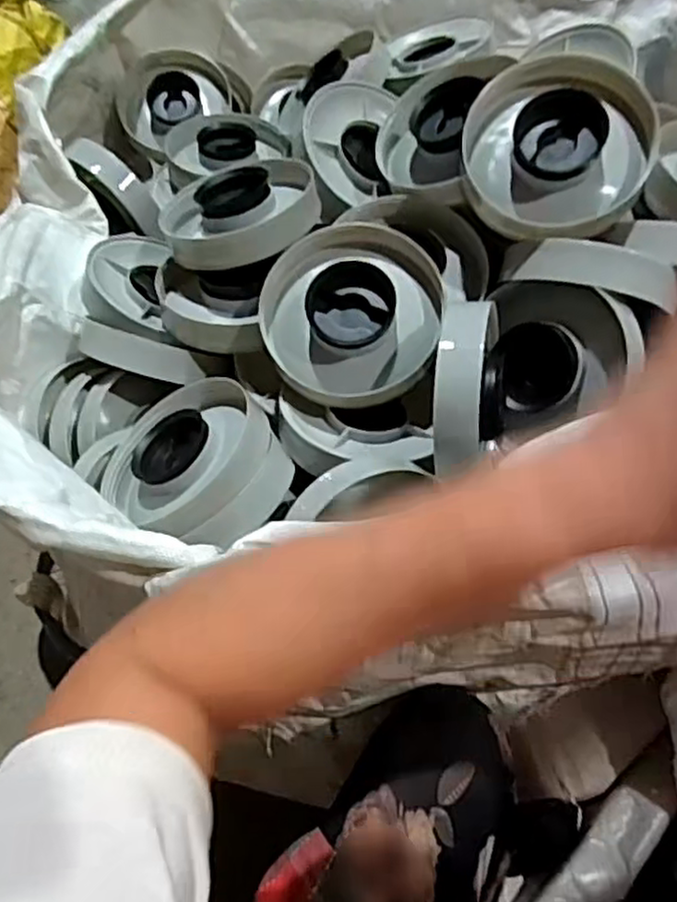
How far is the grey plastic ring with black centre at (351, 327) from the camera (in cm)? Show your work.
Endpoints: (351, 222), (351, 409)
Real size ≈ 16.2 cm
Size in pixels = 409 - 222 = 187 px
Focal length ≈ 710 px
Depth = focal length * real size / size in pixels = 710 * 16.2 / 187 = 61.5 cm
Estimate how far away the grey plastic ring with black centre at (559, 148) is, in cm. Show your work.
Endpoints: (461, 147), (657, 147)
Real size ≈ 17.0 cm
Size in pixels = 657 - 461 = 196 px
Depth = focal length * real size / size in pixels = 710 * 17.0 / 196 = 61.6 cm
